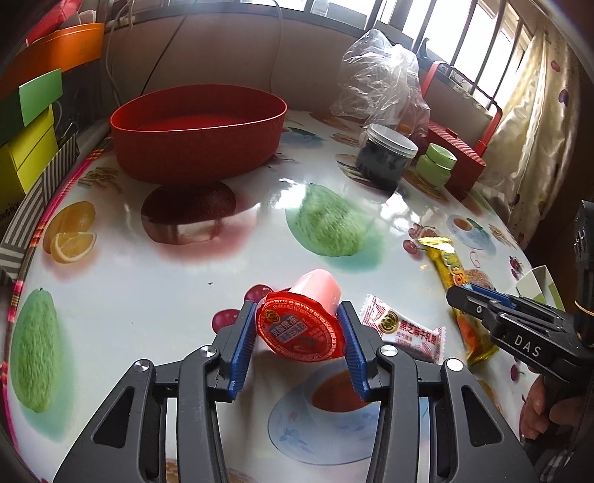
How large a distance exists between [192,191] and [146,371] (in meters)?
0.159

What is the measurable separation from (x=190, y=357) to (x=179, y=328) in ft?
0.165

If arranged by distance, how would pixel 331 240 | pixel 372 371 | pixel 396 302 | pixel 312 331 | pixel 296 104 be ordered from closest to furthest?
pixel 372 371, pixel 312 331, pixel 396 302, pixel 331 240, pixel 296 104

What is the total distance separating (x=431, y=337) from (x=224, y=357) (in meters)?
0.129

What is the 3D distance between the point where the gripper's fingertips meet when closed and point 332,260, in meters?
0.055

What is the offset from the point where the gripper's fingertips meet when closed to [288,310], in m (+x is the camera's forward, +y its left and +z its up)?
(-0.028, 0.003, 0.007)

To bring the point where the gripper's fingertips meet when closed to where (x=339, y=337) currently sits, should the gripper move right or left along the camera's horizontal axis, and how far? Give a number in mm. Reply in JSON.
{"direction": "right", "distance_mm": 21}

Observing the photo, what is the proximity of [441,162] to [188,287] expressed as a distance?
1.185 feet

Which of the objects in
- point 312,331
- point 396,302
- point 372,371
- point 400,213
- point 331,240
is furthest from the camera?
point 400,213

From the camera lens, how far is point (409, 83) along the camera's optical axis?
270mm

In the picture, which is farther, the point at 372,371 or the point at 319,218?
the point at 319,218

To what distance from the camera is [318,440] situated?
0.295 ft

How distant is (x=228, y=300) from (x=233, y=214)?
7.4cm

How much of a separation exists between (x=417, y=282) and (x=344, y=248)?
2.85 inches

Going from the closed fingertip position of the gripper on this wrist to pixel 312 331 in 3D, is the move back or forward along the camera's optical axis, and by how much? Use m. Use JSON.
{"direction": "back", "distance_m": 0.027}

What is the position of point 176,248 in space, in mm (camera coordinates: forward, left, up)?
(145, 83, 1)

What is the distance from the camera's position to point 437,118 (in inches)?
18.39

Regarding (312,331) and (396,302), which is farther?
(396,302)

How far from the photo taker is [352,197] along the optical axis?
0.230 meters

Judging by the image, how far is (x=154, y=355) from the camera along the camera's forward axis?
0.099 m

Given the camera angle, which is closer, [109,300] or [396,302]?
[109,300]

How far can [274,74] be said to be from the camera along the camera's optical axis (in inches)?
13.61

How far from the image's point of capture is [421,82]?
30.4 cm

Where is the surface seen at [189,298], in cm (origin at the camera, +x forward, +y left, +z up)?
(12.6, 6.4, -2.9)

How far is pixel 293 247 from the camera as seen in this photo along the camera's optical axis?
0.169m

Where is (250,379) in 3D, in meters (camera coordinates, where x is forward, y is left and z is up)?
(0.106, 0.024, -0.069)

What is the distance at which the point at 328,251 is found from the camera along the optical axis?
0.572ft
